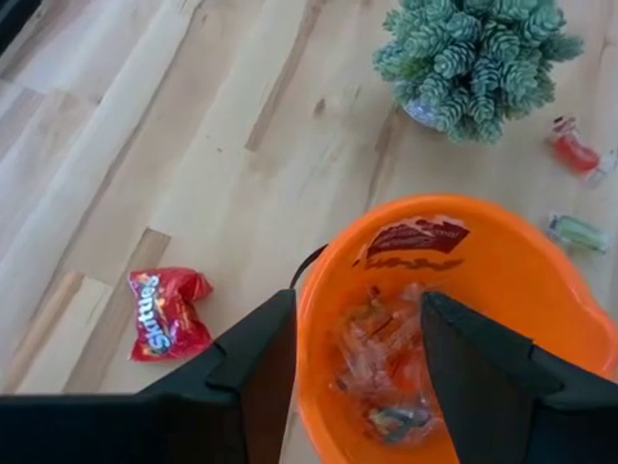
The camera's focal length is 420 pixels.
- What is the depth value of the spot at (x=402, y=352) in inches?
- 11.1 in
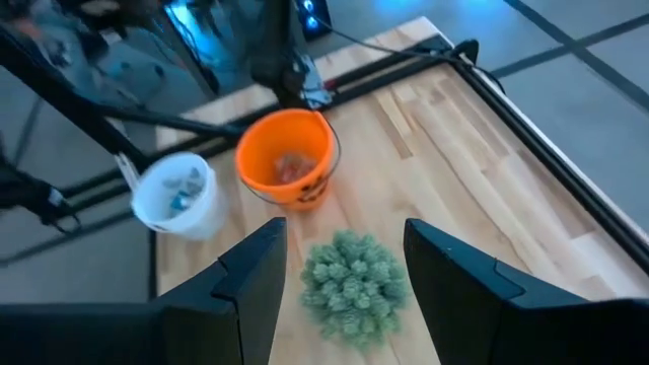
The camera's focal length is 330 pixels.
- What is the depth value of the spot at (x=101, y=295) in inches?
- 63.4 in
